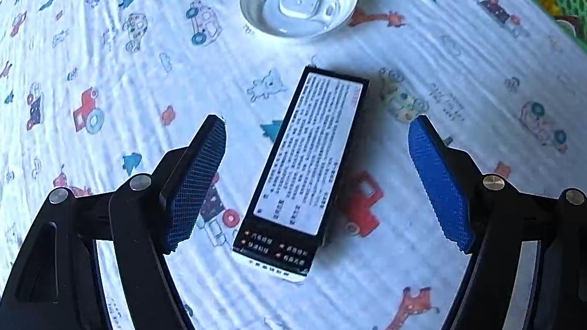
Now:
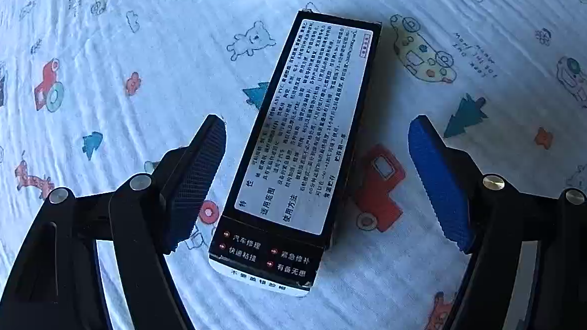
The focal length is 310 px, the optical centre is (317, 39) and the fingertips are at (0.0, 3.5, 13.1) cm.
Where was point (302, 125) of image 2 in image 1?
[306, 155]
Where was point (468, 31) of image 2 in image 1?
[443, 81]
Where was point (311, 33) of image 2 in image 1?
[315, 85]
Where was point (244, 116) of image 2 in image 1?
[262, 146]
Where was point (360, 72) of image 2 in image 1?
[351, 117]
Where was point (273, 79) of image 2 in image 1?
[285, 120]
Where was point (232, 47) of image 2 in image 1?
[251, 90]
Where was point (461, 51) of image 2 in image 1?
[435, 99]
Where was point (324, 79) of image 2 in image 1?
[323, 121]
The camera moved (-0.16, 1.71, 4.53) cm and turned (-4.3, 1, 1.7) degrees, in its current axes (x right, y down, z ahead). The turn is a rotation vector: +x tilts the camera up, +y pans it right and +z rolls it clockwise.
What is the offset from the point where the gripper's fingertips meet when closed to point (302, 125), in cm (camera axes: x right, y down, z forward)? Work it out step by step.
Same point in image 1: (306, 155)
Lens distortion: small
Without the rotation = (306, 155) rotated by (4.3, -1, -1.7) degrees = (304, 130)
Shift in y = 130 - 125 = 5 px, too small to triangulate
Depth ≈ 12.6 cm
Right of the camera = (x - centre x) · depth / focal length = (302 - 317) · 12.6 / 310 = -0.6 cm
Down from the camera = (y - centre y) · depth / focal length = (125 - 39) · 12.6 / 310 = 3.5 cm
From the fingertips = (right, down, depth) - fingertips = (-0.6, 3.5, 12.6) - (0.0, 3.5, 13.1) = (-0.6, 0.0, -0.5) cm
If I closed now, would that point be between the fingertips? yes
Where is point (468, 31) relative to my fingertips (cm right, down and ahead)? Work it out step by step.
Same point in image 1: (443, 81)
Lens distortion: too large to triangulate
Depth ≈ 17.3 cm
Right of the camera ≈ 9.2 cm
Down from the camera ≈ -0.5 cm
From the fingertips = (right, down, depth) - fingertips = (9.2, -0.5, 17.3) - (0.0, 3.5, 13.1) = (9.2, -4.0, 4.2) cm
If I closed now, would that point be between the fingertips? no
